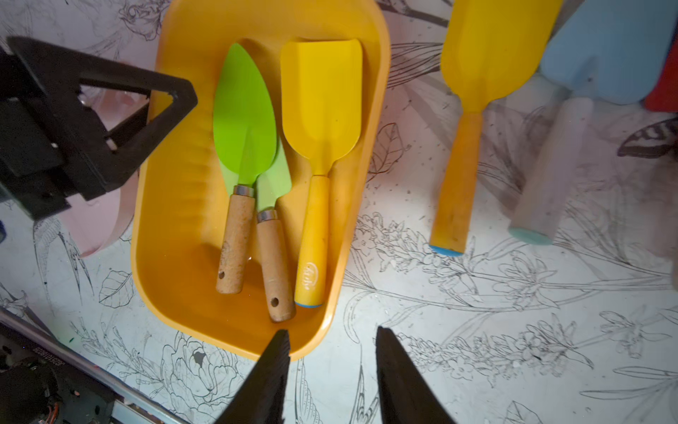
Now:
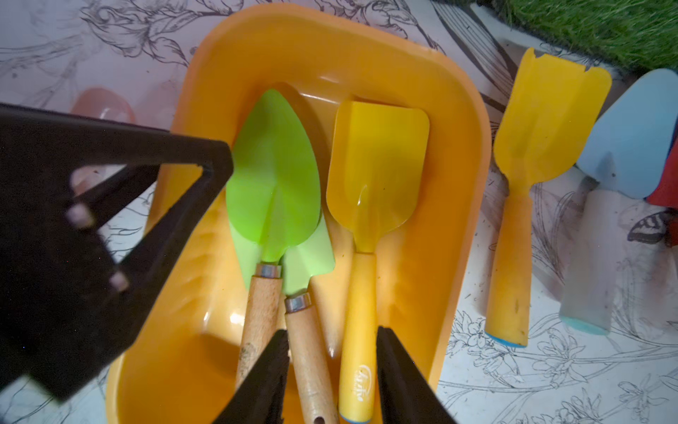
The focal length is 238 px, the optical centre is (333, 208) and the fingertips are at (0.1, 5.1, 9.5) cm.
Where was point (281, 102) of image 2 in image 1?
[241, 52]
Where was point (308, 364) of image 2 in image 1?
[269, 260]
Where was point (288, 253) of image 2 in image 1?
[260, 179]
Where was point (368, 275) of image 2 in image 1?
[319, 193]
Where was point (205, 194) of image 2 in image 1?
[173, 112]
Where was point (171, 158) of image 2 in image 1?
[142, 82]
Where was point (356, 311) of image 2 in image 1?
[307, 221]
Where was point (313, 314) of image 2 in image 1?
[278, 225]
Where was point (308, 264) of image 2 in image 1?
[274, 187]
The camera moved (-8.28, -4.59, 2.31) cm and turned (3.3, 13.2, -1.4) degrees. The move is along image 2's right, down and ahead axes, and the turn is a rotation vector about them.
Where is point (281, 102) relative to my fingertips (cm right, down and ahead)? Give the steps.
Same point in image 1: (241, 52)
Lens distortion: small
With the camera's turn undone = (241, 52) rotated by (-3.3, -13.2, 1.4) degrees = (180, 50)
Parallax in x = 180 - 281 = -101 px
Pixels from centre = 180 - 333 = -153 px
Depth = (focal length * move right - pixels from centre * move ahead) / parallax = (238 * (-8.28) - (-153) * 2.31) / (-101) = (-1970.64 - (-353.43)) / (-101) = -1617.21 / (-101) = 16.0 cm
Right of the camera ≈ -3.5 cm
Down from the camera ≈ -6.6 cm
From the fingertips = (right, down, depth) - fingertips = (-3.5, -6.6, 16.0) - (0.1, 5.1, 9.5) = (-3.6, -11.7, 6.5) cm
If I closed now, would that point be between the fingertips? no
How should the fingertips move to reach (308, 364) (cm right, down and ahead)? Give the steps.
Same point in image 1: (269, 260)
Lens distortion: small
With the camera's turn undone = (269, 260) rotated by (-3.3, -13.2, 1.4) degrees = (202, 278)
Parallax in x = 202 - 308 = -106 px
Pixels from centre = 202 - 333 = -131 px
Depth = (focal length * move right - pixels from centre * move ahead) / parallax = (238 * (-8.28) - (-131) * 2.31) / (-106) = (-1970.64 - (-302.61)) / (-106) = -1668.03 / (-106) = 15.7 cm
Right of the camera ≈ -1.6 cm
Down from the camera ≈ 9.6 cm
From the fingertips = (right, down, depth) - fingertips = (-1.6, 9.6, 15.7) - (0.1, 5.1, 9.5) = (-1.7, 4.5, 6.2) cm
If I closed now, would that point be between the fingertips? no
